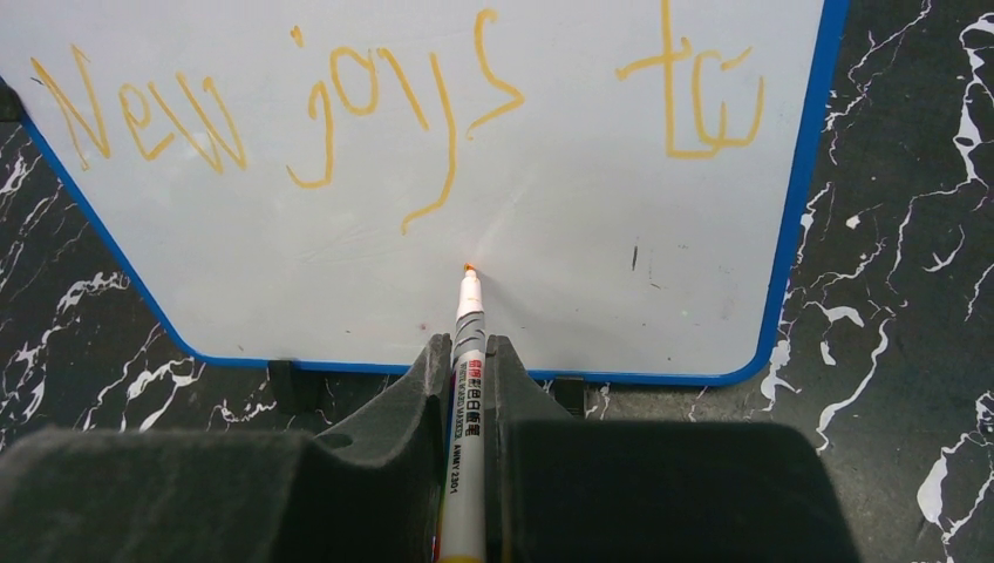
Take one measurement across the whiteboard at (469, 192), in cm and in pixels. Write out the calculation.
True span ≈ 29.1 cm
Opposite edges: (74, 192), (804, 192)
Span in the image = 804 − 74 = 730 px
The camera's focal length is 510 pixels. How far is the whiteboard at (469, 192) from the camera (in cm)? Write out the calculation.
Depth = focal length × true span / span in the image = 510 × 29.1 / 730 = 20.3 cm
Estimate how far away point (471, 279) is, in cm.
19.6
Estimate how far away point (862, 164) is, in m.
0.252
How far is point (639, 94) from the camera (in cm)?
15.4
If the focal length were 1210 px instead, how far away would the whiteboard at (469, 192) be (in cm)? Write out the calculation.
Depth = focal length × true span / span in the image = 1210 × 29.1 / 730 = 48.2 cm
